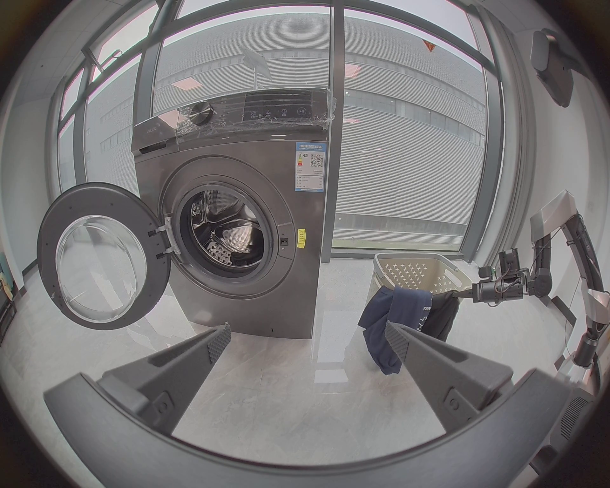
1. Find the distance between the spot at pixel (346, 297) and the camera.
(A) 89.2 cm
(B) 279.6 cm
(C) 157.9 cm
(A) 89.2 cm
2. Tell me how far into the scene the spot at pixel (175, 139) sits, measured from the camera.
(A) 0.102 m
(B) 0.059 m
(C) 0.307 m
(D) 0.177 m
(C) 0.307 m
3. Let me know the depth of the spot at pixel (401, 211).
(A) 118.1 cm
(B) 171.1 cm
(A) 118.1 cm
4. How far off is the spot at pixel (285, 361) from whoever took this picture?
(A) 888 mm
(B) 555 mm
(B) 555 mm
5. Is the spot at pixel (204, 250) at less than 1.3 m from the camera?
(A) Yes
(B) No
(A) Yes
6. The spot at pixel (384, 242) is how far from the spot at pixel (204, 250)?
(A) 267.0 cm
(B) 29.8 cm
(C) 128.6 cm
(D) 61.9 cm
(C) 128.6 cm
